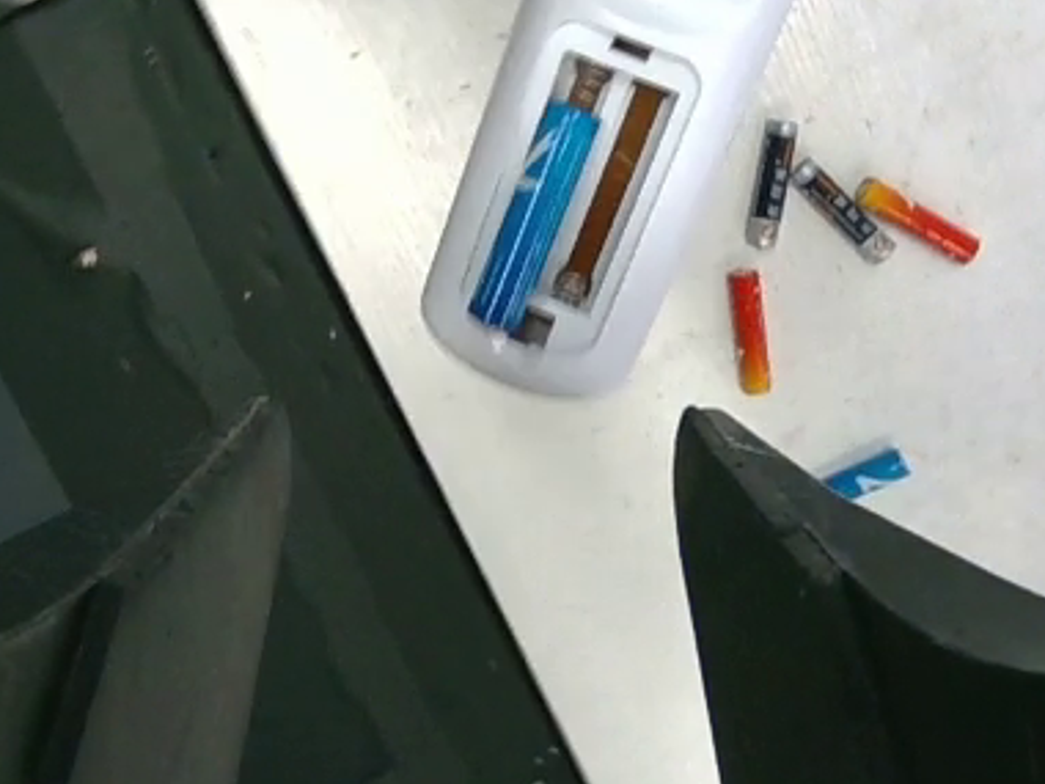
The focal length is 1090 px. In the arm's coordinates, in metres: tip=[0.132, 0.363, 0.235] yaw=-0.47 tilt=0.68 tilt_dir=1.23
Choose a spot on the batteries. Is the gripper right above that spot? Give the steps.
Batteries: pixel (532, 213)
Where the gripper would land: (515, 328)
Offset right in the image ≈ 0.004 m
Offset up in the image ≈ 0.023 m
Image right, in the arm's axes = (cos(yaw), sin(yaw)) = (cos(-0.47), sin(-0.47)) = (0.892, -0.453)
Image up, in the arm's axes = (-sin(yaw), cos(yaw)) = (0.453, 0.892)
Move = offset right · image right + offset up · image up = 0.004 · (0.892, -0.453) + 0.023 · (0.453, 0.892) = (0.014, 0.019) m
Goal = tip + move = (0.132, 0.363) + (0.014, 0.019) = (0.146, 0.382) m
Distance to move = √(0.014² + 0.019²) = 0.024 m
Lined up (within 0.02 m)? 0.024 ≥ 0.02, so no
